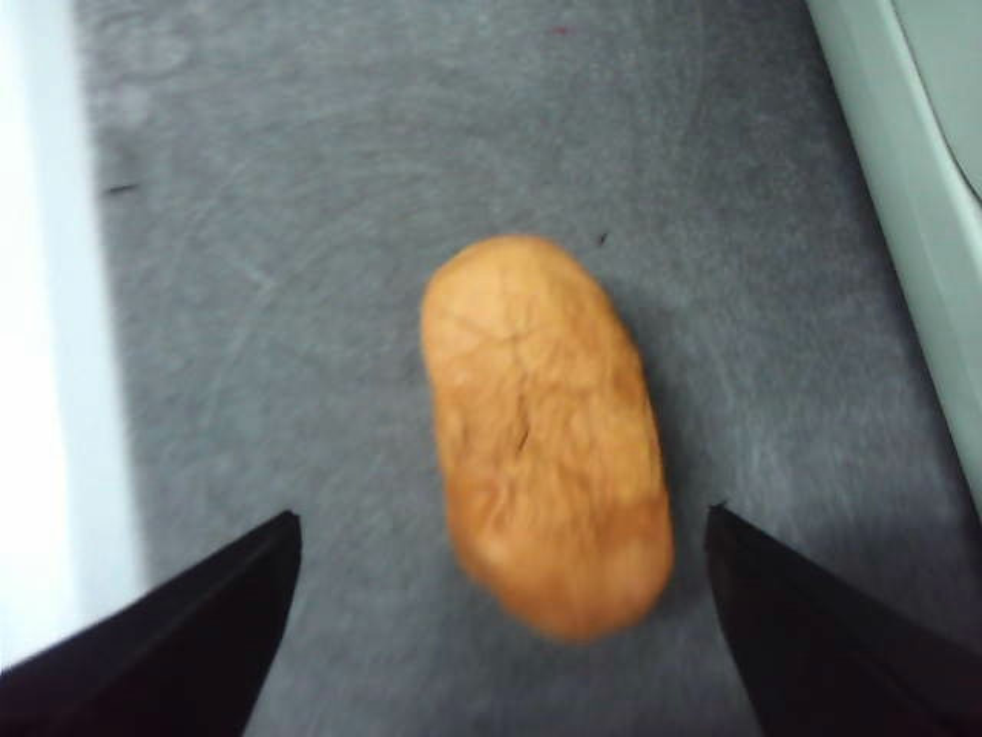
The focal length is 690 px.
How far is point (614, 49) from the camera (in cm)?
20.9
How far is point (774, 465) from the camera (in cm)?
18.6
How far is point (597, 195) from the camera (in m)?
0.201
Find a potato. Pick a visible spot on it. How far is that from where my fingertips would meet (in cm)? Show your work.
Where the fingertips would meet: at (508, 532), depth: about 12.3 cm
Potato: at (543, 432), depth: about 14.6 cm
Ahead = object depth - fingertip depth = 14.6 - 12.3 = 2.3 cm
Right of the fingertips: about 0.8 cm
Down from the fingertips: about -1.6 cm
Total distance = sqrt(ahead^2 + right^2 + down^2) = sqrt(2.3^2 + 0.8^2 + (-1.6)^2) = 2.9 cm
